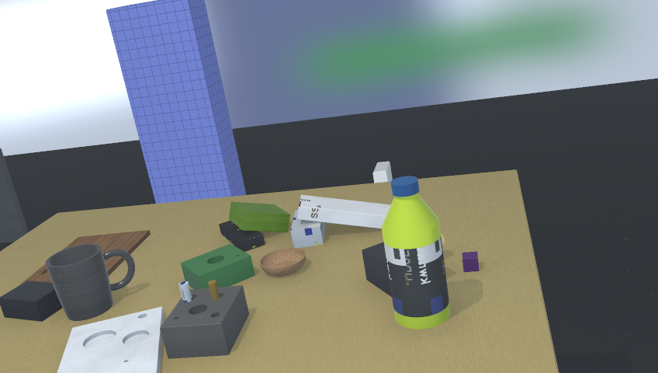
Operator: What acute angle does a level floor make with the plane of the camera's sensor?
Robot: around 72°
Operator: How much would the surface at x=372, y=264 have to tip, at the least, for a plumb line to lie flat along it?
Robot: around 0°
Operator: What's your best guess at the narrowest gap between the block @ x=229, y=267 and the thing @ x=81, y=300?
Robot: around 0.06 m
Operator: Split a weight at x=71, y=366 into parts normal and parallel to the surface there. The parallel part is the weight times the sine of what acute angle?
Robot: around 0°
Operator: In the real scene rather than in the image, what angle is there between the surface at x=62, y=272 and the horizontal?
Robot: around 89°
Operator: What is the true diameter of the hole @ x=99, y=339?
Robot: around 0.04 m
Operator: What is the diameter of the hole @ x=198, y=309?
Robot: around 0.02 m
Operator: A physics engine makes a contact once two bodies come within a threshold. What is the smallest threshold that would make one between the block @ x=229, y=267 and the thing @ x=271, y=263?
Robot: around 0.01 m
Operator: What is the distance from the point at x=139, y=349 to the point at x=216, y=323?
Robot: around 0.11 m
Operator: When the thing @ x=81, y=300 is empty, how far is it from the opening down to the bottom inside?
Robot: around 0.08 m
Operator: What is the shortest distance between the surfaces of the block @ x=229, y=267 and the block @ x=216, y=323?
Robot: around 0.06 m
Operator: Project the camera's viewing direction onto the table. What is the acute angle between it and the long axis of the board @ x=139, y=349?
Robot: around 8°
